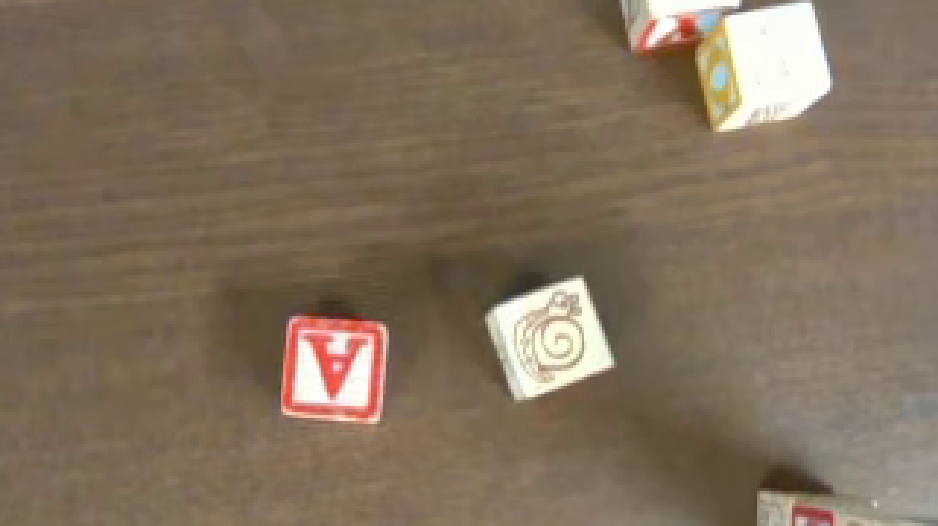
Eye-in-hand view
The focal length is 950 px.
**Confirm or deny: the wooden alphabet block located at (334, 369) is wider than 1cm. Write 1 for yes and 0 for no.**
1

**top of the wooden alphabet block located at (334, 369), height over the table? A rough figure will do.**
3cm.

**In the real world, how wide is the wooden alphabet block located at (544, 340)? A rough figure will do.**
3cm.

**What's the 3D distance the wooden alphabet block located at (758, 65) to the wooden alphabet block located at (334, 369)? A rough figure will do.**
17cm.

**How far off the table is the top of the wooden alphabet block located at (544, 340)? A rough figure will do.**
3cm.

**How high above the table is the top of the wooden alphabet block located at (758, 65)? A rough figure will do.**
3cm.

